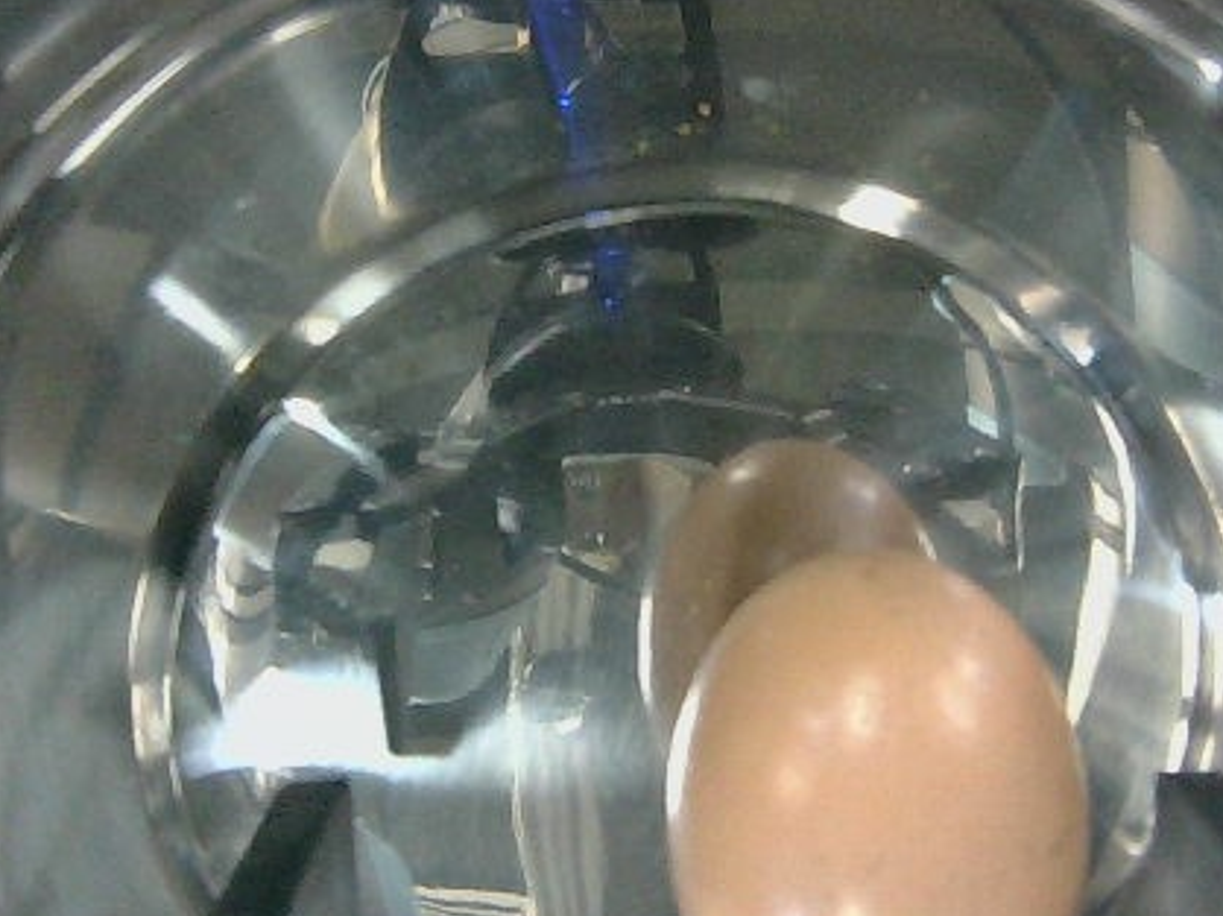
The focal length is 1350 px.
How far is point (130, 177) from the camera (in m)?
0.144
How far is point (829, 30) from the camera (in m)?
0.149
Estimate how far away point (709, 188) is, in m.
0.163
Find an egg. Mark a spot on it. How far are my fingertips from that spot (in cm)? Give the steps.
Where the fingertips would meet: pixel (744, 812), depth: about 16.0 cm
Egg: pixel (876, 797), depth: about 11.4 cm
Ahead = object depth - fingertip depth = 11.4 - 16.0 = -4.6 cm
Right of the fingertips: about 0.8 cm
Down from the fingertips: about -1.8 cm
Distance = sqrt(ahead^2 + right^2 + down^2) = sqrt((-4.6)^2 + 0.8^2 + (-1.8)^2) = 5.0 cm
